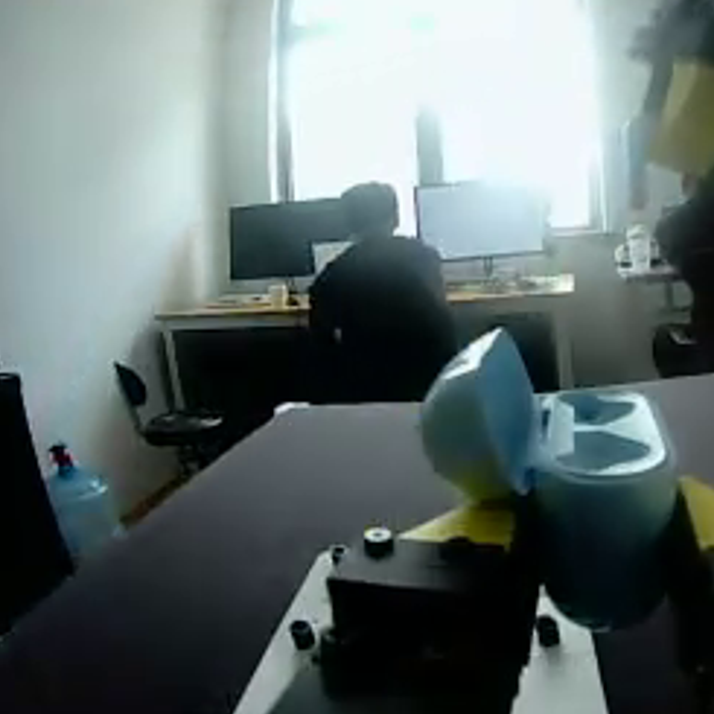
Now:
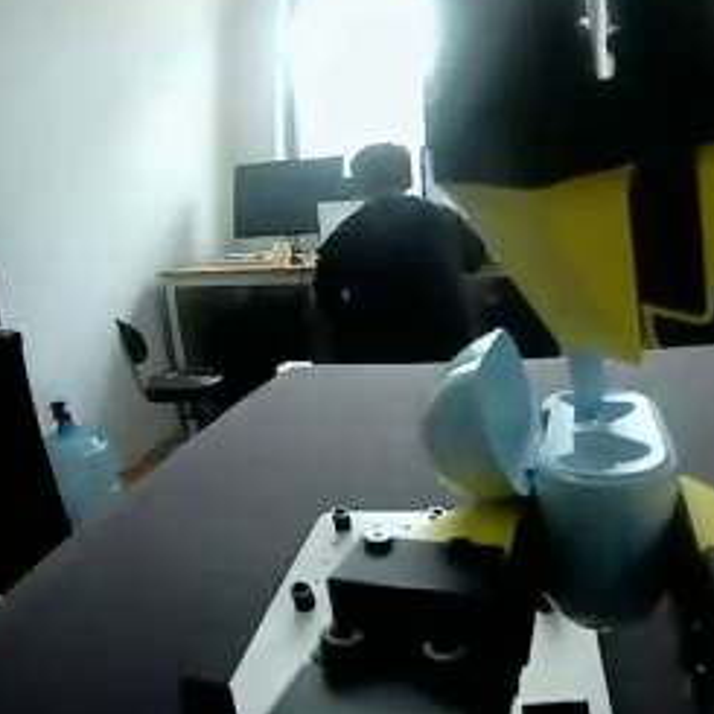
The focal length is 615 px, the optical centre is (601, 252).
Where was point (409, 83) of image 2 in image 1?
[402, 127]
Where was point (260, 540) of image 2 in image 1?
[261, 577]
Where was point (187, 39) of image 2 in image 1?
[180, 82]
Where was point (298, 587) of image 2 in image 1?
[297, 625]
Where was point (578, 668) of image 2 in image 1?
[578, 701]
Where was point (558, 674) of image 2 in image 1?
[557, 709]
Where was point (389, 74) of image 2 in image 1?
[381, 115]
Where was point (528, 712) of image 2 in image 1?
out of view
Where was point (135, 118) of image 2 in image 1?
[130, 161]
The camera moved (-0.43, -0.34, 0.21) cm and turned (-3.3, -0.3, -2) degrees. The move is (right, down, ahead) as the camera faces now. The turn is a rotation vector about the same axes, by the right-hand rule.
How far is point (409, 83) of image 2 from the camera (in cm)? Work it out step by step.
Match in image 1: (402, 127)
Lens distortion: too large to triangulate
Estimated depth ≈ 274.1 cm
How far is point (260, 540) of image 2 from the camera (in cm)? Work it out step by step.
Match in image 1: (261, 577)
Lens distortion: too large to triangulate
Estimated depth ≈ 30.0 cm
